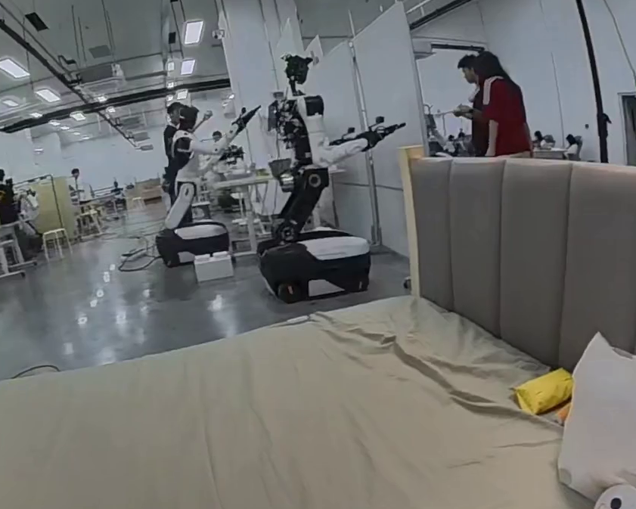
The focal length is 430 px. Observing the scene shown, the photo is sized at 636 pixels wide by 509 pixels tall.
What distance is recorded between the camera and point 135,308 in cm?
286.5

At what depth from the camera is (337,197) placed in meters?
4.426

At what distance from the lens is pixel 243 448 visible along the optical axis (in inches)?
22.67

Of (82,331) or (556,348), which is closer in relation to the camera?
(556,348)

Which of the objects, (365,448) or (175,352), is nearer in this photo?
(365,448)

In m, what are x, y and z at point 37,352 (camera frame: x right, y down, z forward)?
(-1.719, 0.590, 2.205)

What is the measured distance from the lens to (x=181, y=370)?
83.0 cm

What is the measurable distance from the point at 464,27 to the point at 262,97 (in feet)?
14.033

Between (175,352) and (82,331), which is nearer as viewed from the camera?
(175,352)

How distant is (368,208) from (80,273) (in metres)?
3.098

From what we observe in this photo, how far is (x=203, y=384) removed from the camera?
77.2cm

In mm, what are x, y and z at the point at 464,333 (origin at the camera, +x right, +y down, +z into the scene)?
(313, 153, 876)

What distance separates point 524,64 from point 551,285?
6.973m

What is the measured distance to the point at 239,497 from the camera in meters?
0.473

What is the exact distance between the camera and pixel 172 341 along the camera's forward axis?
222.3 centimetres

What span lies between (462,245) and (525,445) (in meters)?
0.478

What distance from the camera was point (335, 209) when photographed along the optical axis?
15.004 ft

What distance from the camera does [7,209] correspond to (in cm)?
508.1

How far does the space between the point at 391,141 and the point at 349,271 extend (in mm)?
1064

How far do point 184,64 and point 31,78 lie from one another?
2573 mm

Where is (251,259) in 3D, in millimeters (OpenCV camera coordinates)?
(-582, 38, 3766)

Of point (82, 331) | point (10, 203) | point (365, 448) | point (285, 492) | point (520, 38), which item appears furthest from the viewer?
point (520, 38)

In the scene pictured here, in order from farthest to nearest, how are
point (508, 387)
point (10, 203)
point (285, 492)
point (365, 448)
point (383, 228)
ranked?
1. point (10, 203)
2. point (383, 228)
3. point (508, 387)
4. point (365, 448)
5. point (285, 492)
